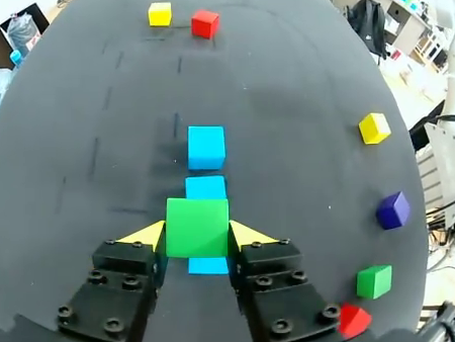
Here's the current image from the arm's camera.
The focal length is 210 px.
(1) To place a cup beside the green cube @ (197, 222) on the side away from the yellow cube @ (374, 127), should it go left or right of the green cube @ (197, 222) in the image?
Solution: left
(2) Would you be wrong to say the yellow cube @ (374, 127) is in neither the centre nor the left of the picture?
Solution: no
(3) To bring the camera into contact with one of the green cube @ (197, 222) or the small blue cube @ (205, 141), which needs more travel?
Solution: the small blue cube
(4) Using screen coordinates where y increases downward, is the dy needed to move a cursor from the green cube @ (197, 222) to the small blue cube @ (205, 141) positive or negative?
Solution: negative
